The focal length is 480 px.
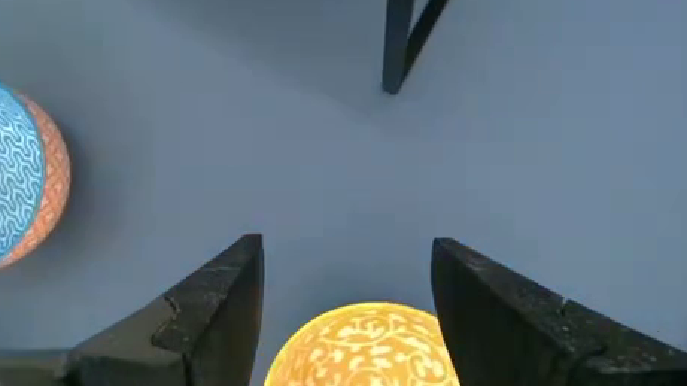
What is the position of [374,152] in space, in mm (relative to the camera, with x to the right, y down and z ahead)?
(20, -26, 312)

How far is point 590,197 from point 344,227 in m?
0.151

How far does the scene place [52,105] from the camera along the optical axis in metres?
0.326

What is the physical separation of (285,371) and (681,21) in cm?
31.9

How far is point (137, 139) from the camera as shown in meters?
0.320

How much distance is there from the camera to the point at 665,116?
0.305 m

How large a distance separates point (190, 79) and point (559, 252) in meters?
0.264

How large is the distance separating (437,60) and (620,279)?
0.173 meters

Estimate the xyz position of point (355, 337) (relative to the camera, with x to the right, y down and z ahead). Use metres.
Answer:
(0.006, 0.083, 0.279)

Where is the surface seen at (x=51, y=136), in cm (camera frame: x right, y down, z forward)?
(-17.6, -3.4, 27.1)

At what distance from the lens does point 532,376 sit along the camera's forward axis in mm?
68

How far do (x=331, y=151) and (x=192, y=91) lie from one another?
0.105 m

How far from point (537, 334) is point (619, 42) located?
30.8 cm

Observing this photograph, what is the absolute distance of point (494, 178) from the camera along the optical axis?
307 millimetres

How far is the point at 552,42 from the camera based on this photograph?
12.31 inches

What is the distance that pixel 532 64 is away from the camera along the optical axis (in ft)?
1.022

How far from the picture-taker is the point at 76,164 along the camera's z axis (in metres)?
0.320

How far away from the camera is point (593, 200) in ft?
0.997
